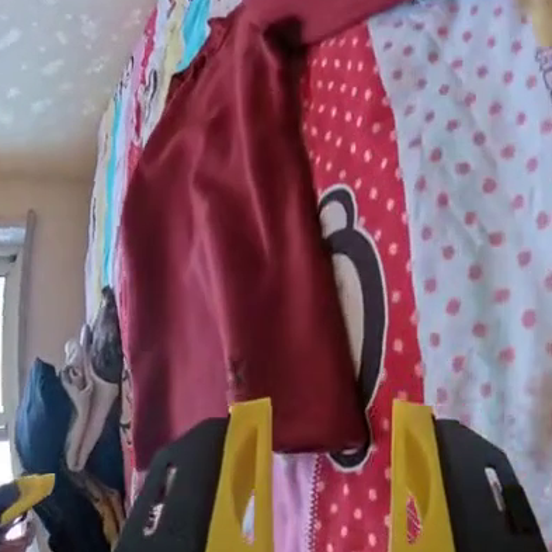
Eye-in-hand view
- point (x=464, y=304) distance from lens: 185 millimetres
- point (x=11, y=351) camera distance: 1704 millimetres
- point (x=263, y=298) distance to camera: 311 millimetres
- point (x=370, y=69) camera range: 272 millimetres
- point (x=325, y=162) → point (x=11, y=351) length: 1964 millimetres
